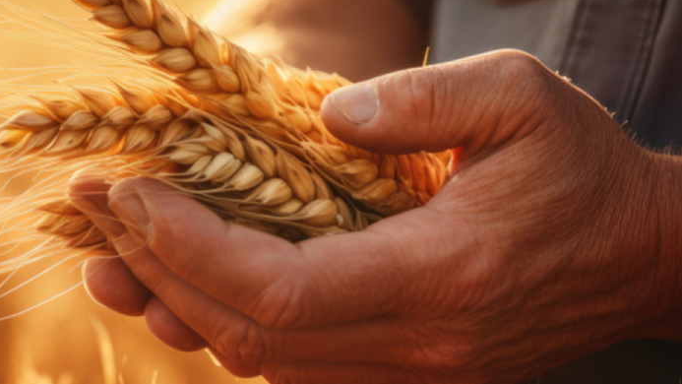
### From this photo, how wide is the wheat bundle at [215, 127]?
2.7 in.

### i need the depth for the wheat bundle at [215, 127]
7.4 in.

